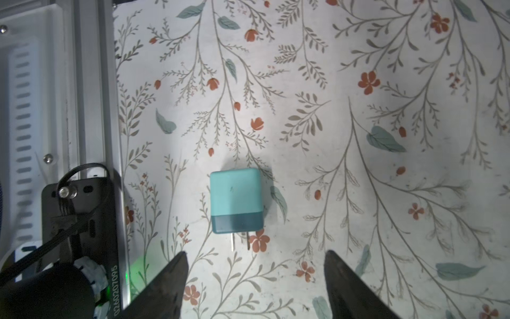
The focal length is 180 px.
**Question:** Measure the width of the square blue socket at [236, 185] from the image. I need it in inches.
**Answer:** ~1.6 in

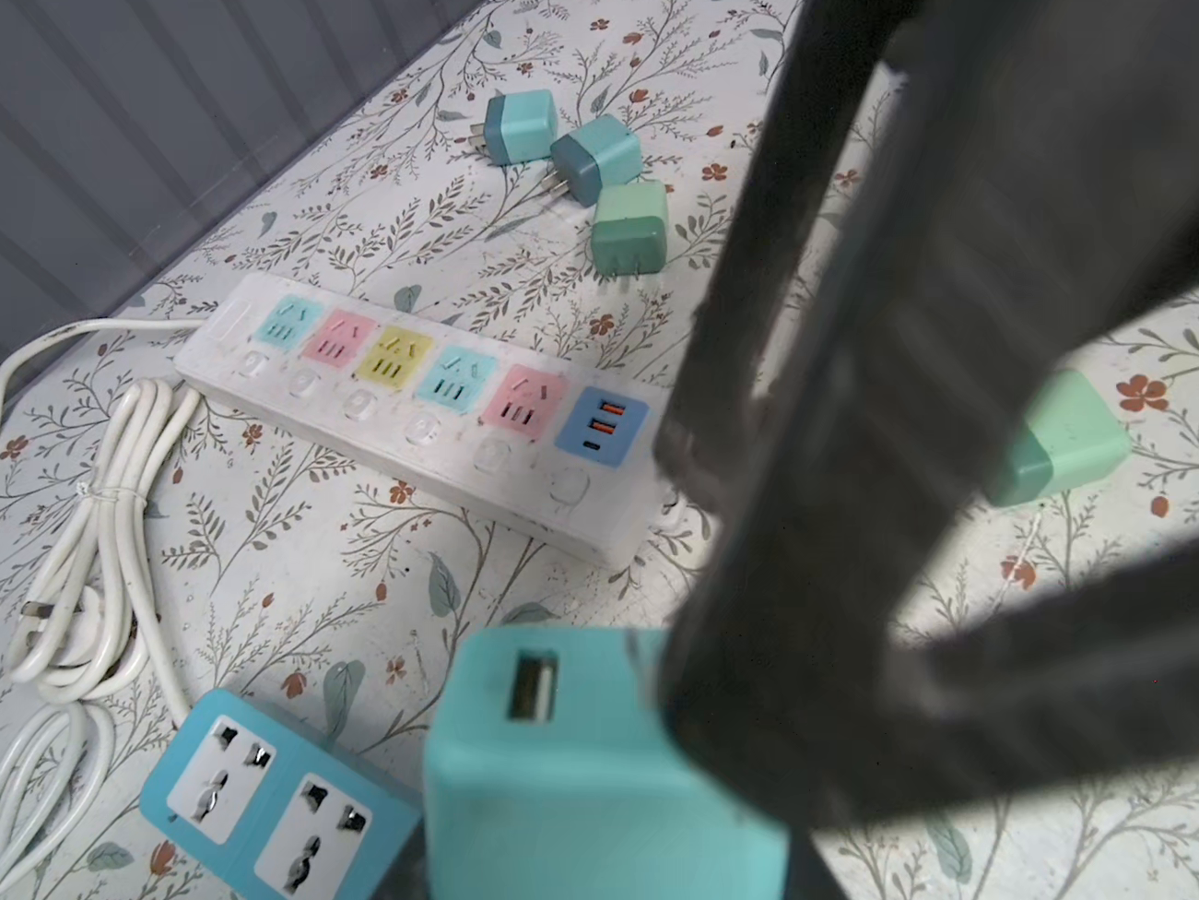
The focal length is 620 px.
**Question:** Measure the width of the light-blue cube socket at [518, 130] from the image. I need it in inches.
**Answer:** ~2.0 in

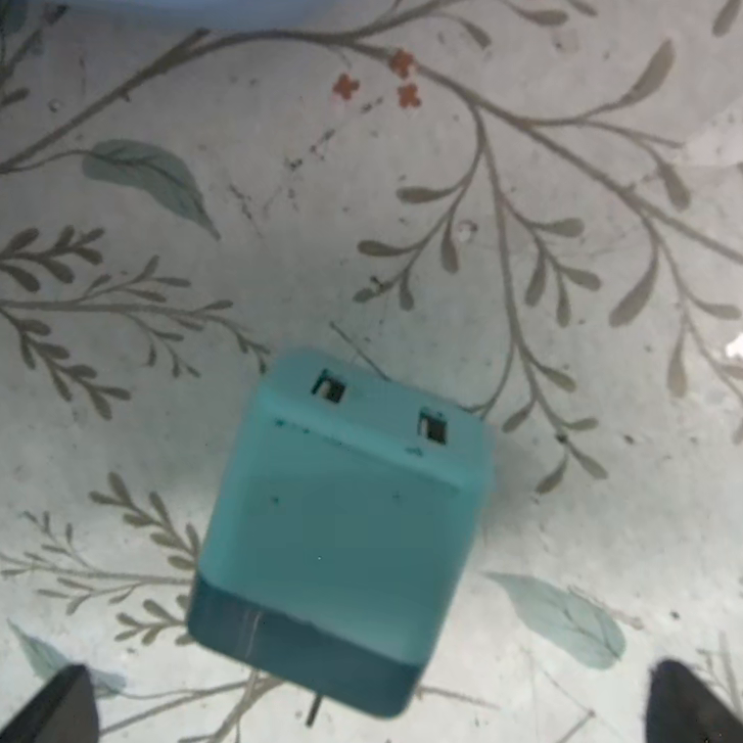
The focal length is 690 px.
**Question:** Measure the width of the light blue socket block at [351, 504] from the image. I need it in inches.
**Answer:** ~1.5 in

